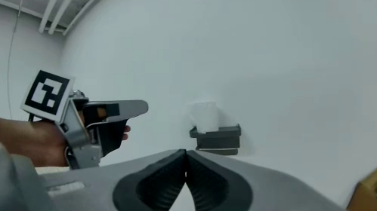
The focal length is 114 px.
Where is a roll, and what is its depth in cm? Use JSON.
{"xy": [204, 114], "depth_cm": 39.5}
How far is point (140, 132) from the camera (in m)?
0.572
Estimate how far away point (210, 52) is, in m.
0.464
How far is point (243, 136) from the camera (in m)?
0.394
